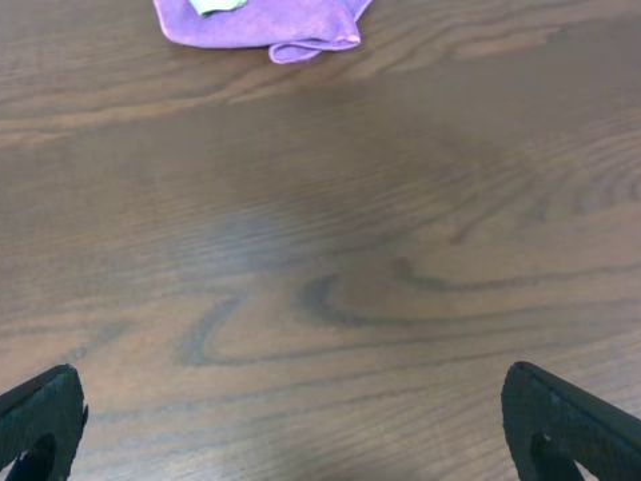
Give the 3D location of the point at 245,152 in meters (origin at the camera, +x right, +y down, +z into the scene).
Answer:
(-0.066, -0.076, 0.370)

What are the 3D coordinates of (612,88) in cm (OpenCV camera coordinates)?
(27.3, -14.3, 42.6)

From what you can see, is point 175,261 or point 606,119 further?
point 606,119

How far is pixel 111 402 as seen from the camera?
288 millimetres

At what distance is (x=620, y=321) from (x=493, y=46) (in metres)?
0.274

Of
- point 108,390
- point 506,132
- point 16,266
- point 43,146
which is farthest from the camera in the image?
point 506,132

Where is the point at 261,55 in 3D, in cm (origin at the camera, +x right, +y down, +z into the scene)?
(-5.8, -17.8, 41.2)

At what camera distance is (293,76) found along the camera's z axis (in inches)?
15.94

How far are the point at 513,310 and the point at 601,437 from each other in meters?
0.290

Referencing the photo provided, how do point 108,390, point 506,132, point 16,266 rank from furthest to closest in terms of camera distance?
point 506,132 > point 16,266 > point 108,390

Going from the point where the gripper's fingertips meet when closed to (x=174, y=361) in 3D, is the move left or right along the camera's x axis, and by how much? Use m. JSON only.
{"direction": "left", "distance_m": 0.097}

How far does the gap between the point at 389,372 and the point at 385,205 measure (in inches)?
5.20

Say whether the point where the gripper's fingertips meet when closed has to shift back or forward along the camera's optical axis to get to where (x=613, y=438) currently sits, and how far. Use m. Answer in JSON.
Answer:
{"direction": "back", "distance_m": 0.029}

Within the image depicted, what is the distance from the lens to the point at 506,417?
96mm

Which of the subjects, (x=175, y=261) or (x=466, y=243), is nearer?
(x=175, y=261)

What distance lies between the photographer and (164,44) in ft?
1.343

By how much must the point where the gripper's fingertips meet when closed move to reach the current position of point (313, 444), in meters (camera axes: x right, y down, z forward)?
(0.002, 0.102, 0.196)

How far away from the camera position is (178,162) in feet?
1.185

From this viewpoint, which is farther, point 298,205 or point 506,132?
point 506,132

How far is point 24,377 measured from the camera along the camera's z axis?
288 mm

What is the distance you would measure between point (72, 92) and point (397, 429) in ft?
1.295

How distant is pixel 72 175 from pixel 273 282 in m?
0.195

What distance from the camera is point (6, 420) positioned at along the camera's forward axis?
7.0 cm

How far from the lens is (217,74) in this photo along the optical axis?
39.9 cm

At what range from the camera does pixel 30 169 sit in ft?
1.142

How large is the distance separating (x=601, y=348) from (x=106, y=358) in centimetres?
36.0

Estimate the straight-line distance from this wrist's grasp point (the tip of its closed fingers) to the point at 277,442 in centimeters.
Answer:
22.0
